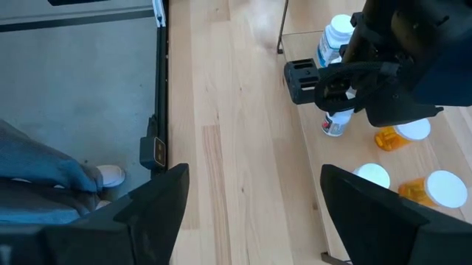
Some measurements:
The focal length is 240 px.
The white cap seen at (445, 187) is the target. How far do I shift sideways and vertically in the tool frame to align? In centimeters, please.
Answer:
The sideways and vertical offset from the gripper's axis to the white cap seen at (445, 187) is 24.9 centimeters right and 11.1 centimeters down.
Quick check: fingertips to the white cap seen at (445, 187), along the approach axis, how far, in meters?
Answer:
The white cap seen at (445, 187) is 0.154 meters ahead.
